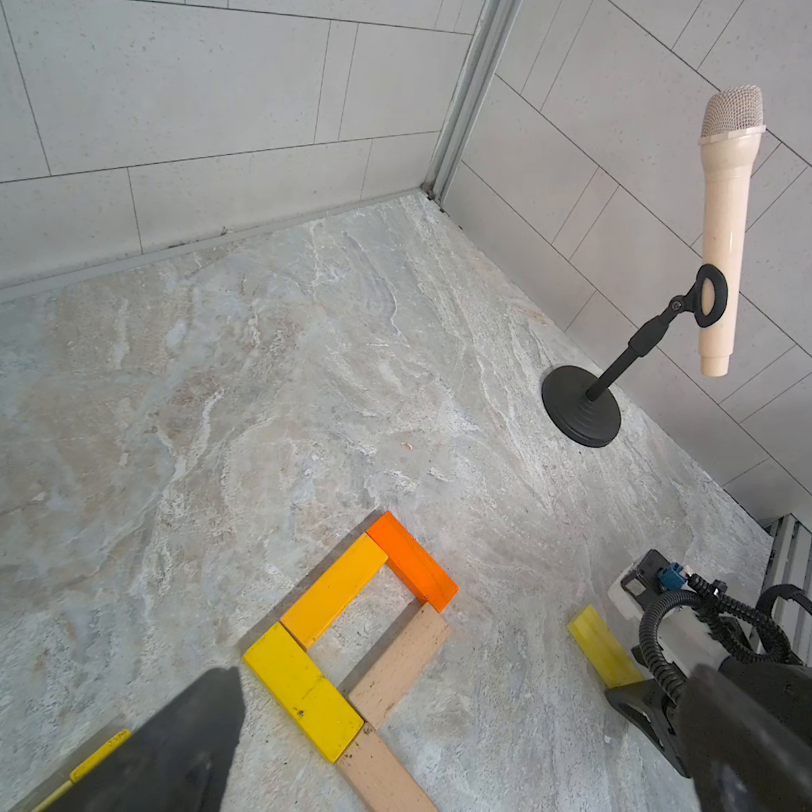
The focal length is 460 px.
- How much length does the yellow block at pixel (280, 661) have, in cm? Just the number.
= 8.9
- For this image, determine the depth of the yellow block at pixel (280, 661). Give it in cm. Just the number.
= 31.5
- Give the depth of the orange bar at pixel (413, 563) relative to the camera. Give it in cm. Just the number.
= 39.0
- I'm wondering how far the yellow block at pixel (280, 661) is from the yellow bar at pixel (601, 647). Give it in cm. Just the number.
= 27.7
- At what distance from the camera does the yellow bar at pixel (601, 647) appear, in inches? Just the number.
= 16.6
